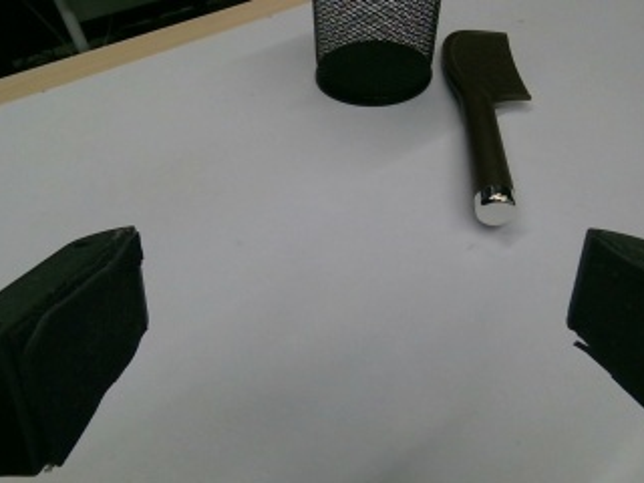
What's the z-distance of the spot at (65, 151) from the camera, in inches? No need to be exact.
11 inches

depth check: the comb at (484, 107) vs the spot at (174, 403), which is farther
the comb at (484, 107)

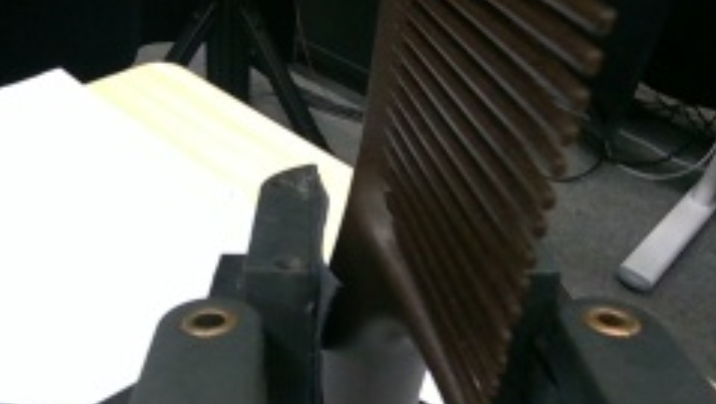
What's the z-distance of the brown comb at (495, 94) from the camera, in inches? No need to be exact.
3 inches

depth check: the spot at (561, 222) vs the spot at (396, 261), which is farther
the spot at (561, 222)

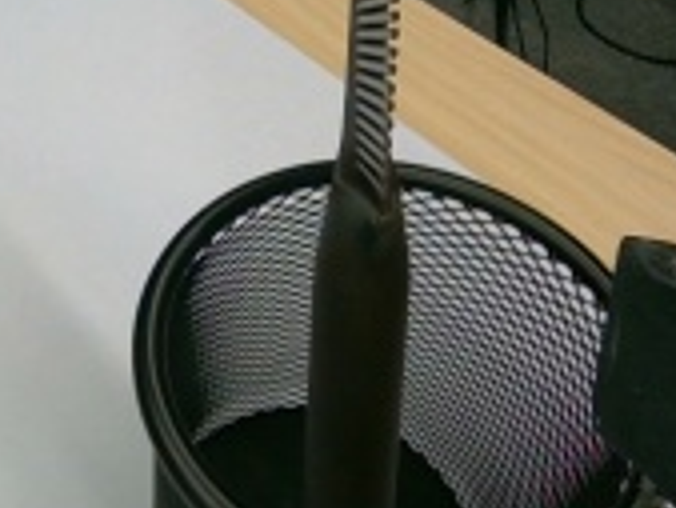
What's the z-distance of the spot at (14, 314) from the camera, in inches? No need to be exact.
10 inches

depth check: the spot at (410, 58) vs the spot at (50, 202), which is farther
the spot at (410, 58)

